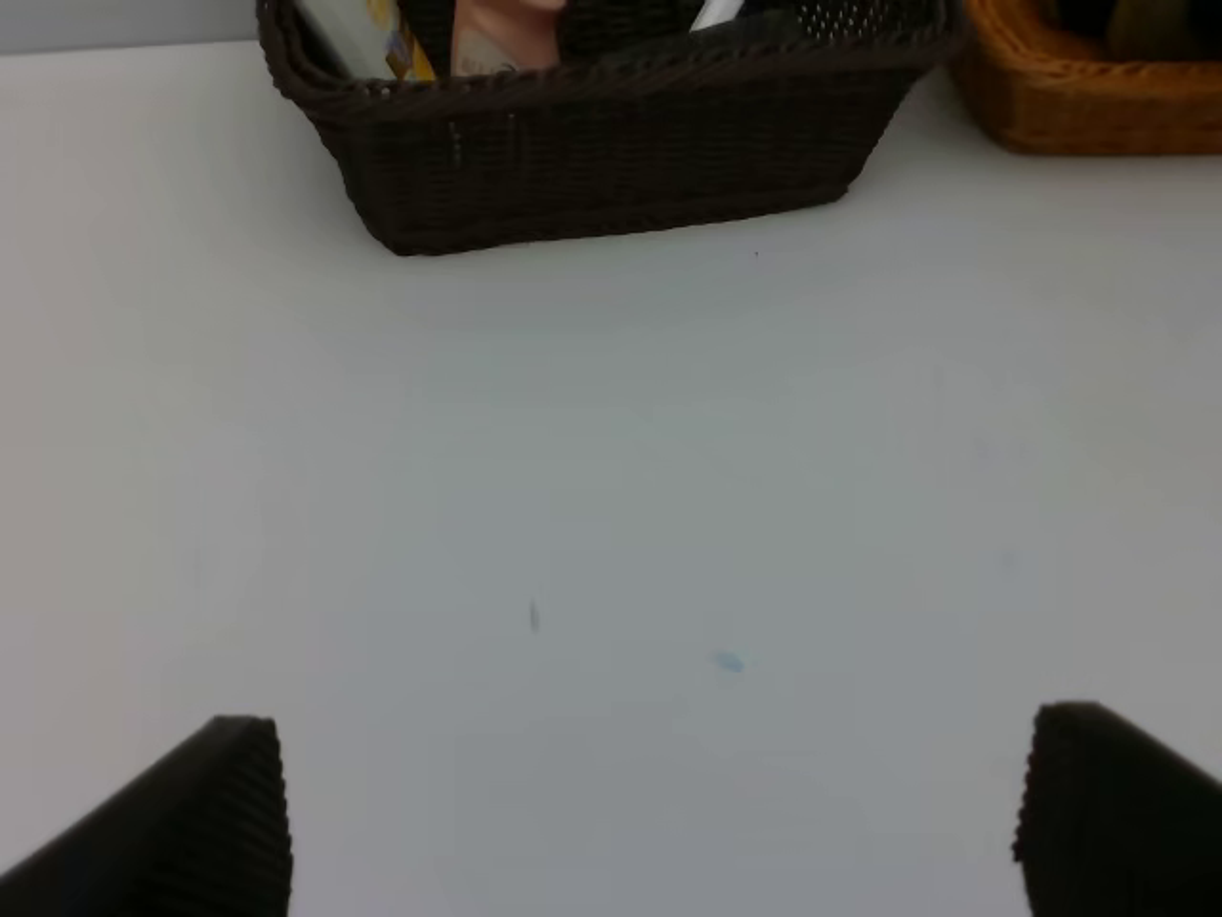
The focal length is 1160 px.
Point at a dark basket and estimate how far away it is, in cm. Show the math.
Pixel: (611, 144)
Endpoints: (316, 127), (884, 127)
Size in pixels = 884 − 316 = 568 px
Physical size ≈ 19.8 cm
Distance = focal length × physical size / size in pixels = 1160 × 19.8 / 568 = 40.4 cm
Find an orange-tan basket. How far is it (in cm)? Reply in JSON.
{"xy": [1089, 106], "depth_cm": 45.3}
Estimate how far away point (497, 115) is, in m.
0.368
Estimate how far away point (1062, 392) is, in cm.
40.7
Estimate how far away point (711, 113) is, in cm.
39.1
